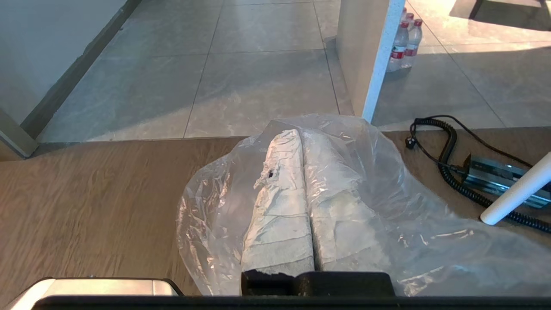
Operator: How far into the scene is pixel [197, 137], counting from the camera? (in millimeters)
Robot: I'd say 1045 mm.
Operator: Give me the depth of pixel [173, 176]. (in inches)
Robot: Close to 36.7 in.
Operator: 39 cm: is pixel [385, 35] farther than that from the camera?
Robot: Yep.
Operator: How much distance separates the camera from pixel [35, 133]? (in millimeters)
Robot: 1077 mm, roughly.
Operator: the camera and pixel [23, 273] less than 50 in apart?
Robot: Yep.
